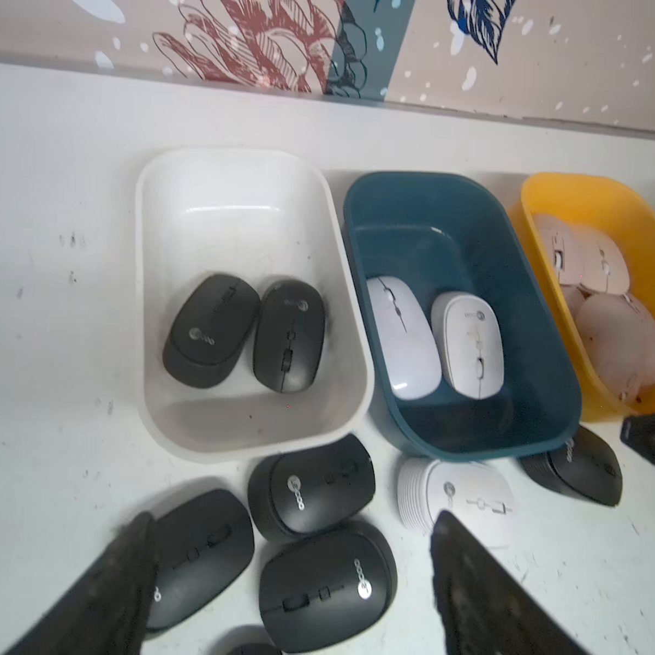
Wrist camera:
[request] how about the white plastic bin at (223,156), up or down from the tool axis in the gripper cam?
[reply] Up
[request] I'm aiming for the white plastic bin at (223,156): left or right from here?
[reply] Left
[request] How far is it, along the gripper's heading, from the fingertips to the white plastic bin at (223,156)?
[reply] 0.296 metres
